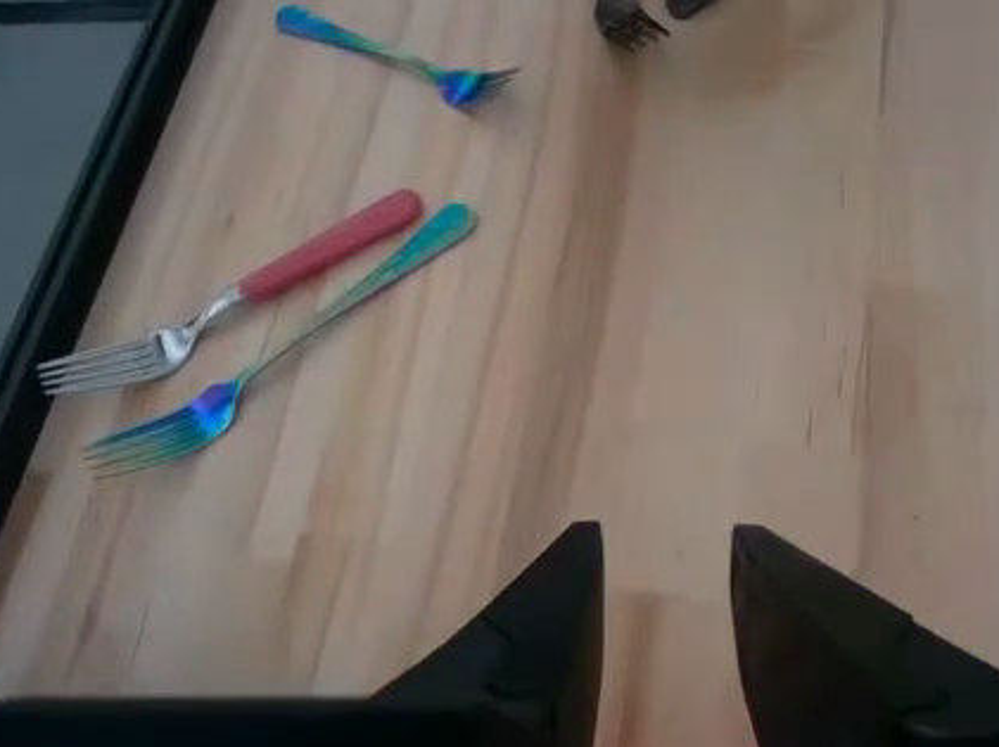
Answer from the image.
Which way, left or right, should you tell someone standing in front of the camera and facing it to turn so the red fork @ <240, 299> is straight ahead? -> Right
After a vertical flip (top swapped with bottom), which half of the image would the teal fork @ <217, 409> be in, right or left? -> Left
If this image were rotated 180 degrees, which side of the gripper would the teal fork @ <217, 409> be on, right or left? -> Right
